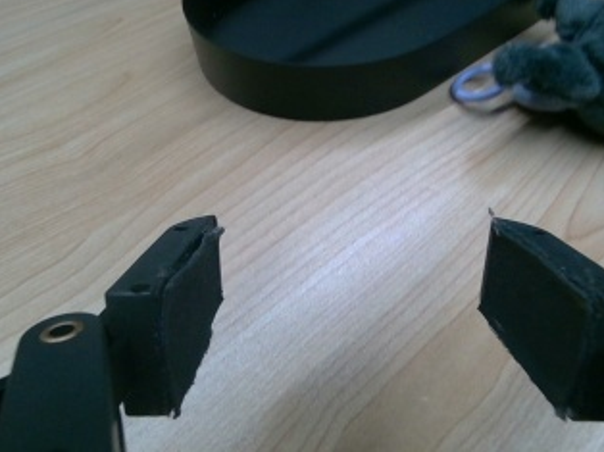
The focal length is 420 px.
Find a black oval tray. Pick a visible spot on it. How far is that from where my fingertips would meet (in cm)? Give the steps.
Where the fingertips would meet: pixel (347, 249), depth: about 11.4 cm
Black oval tray: pixel (316, 54), depth: about 22.9 cm
Forward = object depth - fingertip depth = 22.9 - 11.4 = 11.5 cm
Right of the fingertips: about -0.7 cm
Down from the fingertips: about -9.9 cm
Straight-line distance = sqrt(forward^2 + right^2 + down^2) = sqrt(11.5^2 + (-0.7)^2 + (-9.9)^2) = 15.2 cm
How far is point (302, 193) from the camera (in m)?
0.176
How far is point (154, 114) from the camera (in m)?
0.209
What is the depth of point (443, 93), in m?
0.210
